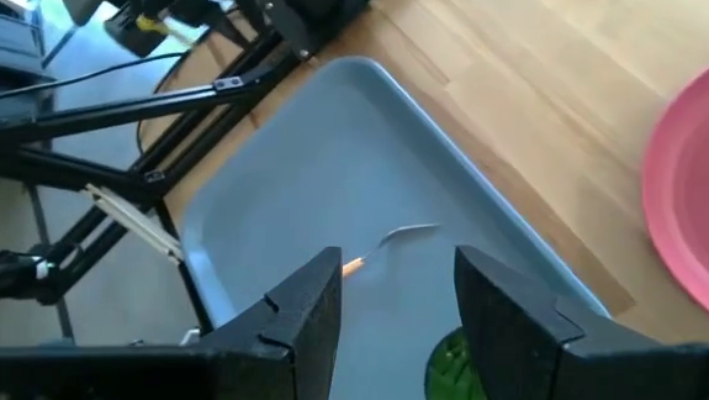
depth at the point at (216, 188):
556 mm
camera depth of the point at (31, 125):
420 mm
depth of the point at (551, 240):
368 mm
